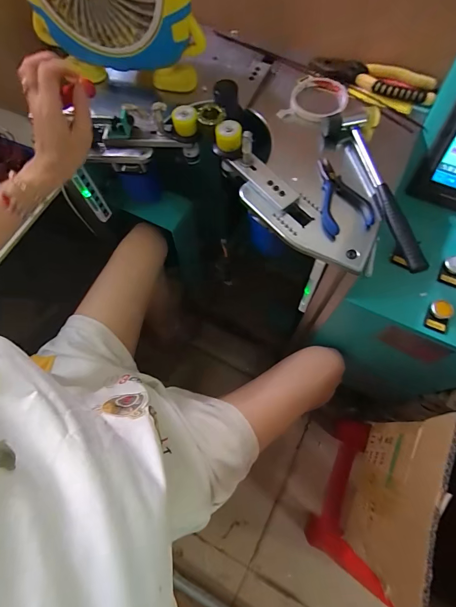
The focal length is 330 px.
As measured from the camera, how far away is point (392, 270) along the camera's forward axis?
515 mm

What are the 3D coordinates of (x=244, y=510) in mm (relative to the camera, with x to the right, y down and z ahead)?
(52, 635, 1012)

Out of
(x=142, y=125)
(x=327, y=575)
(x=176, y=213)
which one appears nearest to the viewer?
(x=142, y=125)

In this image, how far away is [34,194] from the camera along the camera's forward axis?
0.433m

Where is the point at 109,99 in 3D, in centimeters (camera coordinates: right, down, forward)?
(-21.0, -36.2, 58.6)

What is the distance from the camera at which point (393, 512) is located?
0.443m

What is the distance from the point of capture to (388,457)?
20.24 inches

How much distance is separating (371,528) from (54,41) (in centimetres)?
89.1

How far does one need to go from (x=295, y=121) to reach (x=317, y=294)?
0.279 m

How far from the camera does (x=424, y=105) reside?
0.508 m

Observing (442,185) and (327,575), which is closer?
(442,185)

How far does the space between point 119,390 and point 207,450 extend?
6.71 inches

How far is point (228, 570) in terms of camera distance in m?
0.965

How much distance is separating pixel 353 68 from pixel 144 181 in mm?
433

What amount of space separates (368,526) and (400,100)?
65.5 centimetres

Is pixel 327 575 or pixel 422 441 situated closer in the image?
pixel 422 441

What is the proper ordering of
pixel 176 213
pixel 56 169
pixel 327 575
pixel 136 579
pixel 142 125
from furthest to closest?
pixel 327 575 → pixel 176 213 → pixel 142 125 → pixel 56 169 → pixel 136 579

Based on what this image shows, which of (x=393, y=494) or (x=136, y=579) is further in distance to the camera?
(x=393, y=494)

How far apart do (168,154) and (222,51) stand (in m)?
0.248

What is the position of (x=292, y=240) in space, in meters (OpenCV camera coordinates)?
(0.086, -0.085, 0.442)

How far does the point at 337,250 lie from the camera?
0.433 metres

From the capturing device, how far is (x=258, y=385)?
632mm

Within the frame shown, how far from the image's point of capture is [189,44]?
499 millimetres
